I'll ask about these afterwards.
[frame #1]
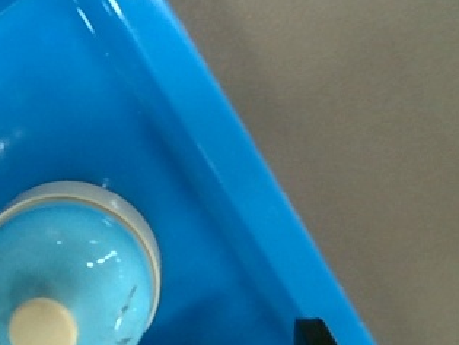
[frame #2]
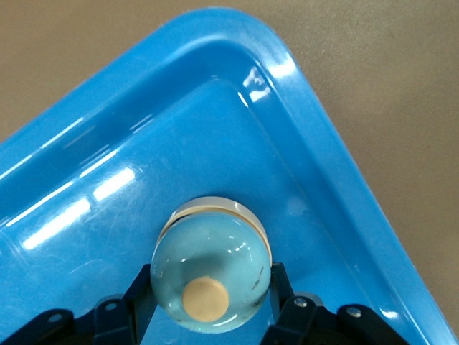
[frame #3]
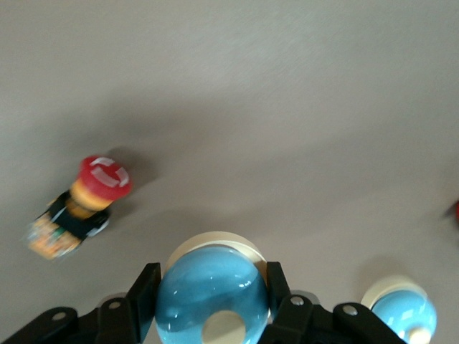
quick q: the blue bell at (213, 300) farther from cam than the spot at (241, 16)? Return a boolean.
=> False
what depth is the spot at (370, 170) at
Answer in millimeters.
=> 239
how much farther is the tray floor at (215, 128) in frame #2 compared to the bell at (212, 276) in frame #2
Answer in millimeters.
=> 28
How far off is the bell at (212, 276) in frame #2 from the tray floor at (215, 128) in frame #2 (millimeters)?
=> 74
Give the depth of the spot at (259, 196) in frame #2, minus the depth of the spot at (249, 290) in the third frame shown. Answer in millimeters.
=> 22
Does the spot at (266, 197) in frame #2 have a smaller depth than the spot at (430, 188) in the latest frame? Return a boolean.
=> True
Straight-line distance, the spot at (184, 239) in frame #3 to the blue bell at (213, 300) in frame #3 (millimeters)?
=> 118
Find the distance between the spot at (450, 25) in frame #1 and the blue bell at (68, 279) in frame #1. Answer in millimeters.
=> 149
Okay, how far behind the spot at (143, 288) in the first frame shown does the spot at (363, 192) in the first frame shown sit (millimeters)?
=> 29
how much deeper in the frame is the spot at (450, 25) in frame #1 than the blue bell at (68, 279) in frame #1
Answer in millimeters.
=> 30
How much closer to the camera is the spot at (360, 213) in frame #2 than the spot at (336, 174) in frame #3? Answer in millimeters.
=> 113
